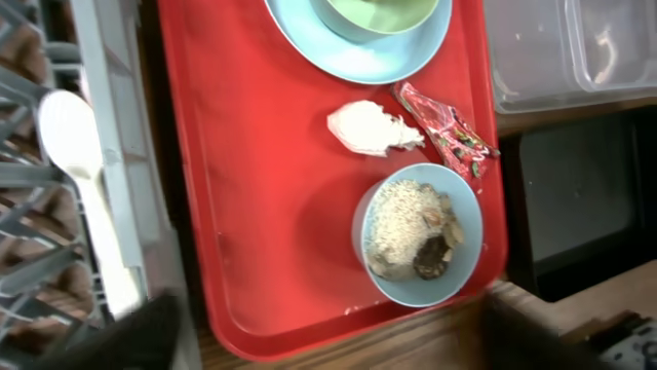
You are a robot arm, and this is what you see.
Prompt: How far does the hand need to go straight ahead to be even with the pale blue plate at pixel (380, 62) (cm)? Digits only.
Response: 25.6

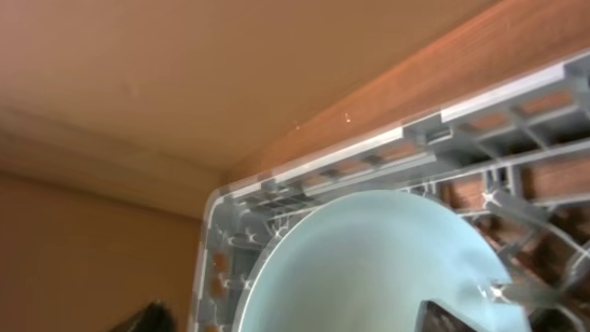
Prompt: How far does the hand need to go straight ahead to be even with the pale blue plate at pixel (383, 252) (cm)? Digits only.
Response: 10.6

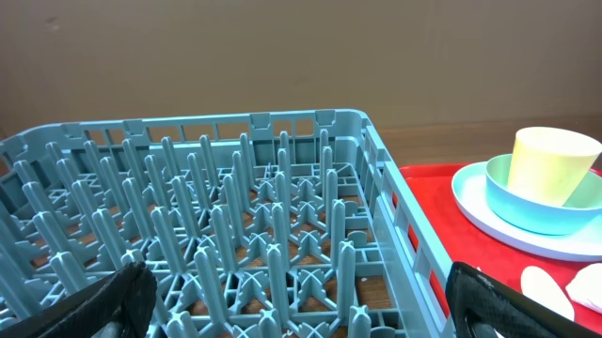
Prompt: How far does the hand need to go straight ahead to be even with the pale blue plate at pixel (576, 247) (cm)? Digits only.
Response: 18.3

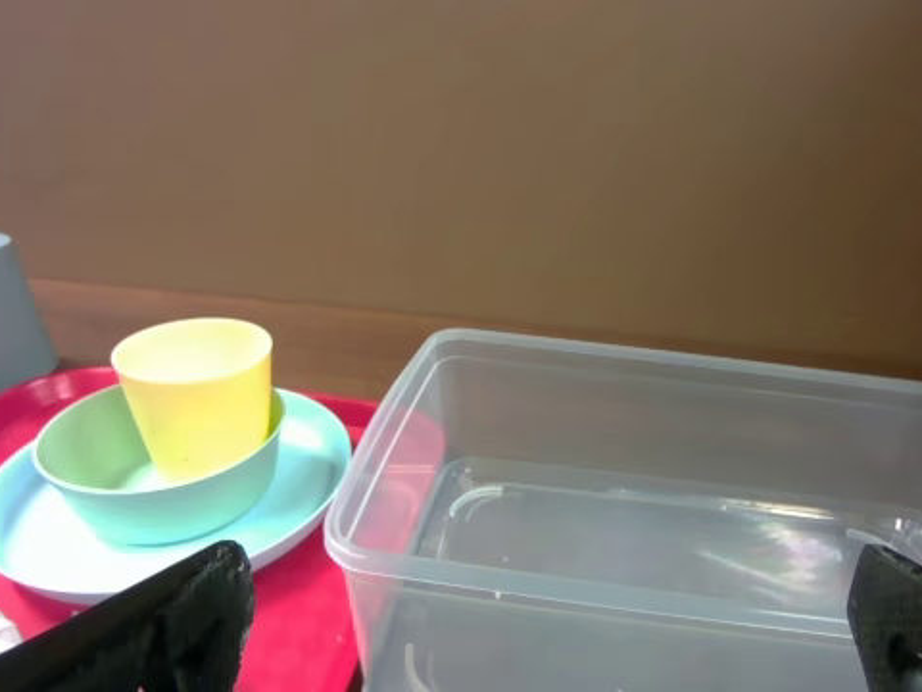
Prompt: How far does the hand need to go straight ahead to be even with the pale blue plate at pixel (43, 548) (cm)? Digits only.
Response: 16.8

